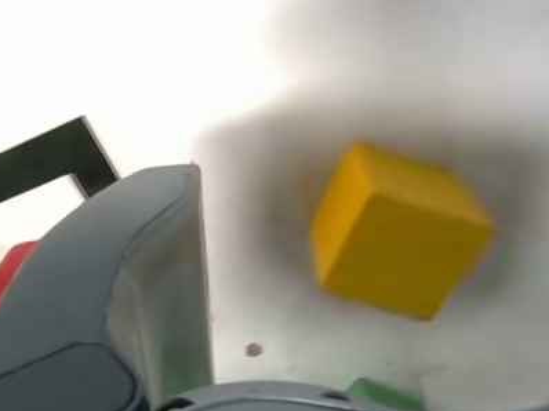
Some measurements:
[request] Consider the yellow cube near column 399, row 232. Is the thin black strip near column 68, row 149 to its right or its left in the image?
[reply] left
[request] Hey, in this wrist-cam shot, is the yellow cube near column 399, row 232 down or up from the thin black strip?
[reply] down
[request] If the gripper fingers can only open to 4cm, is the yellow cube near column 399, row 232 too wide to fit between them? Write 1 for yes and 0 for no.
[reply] 1
